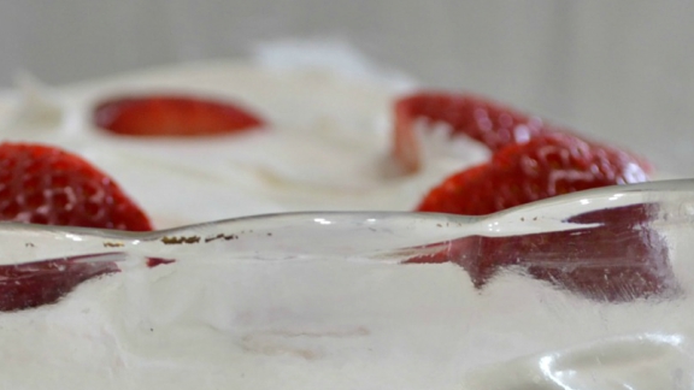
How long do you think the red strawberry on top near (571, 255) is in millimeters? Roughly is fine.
I'd guess 34 mm.
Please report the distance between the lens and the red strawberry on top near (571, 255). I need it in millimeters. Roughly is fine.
Looks like 313 mm.
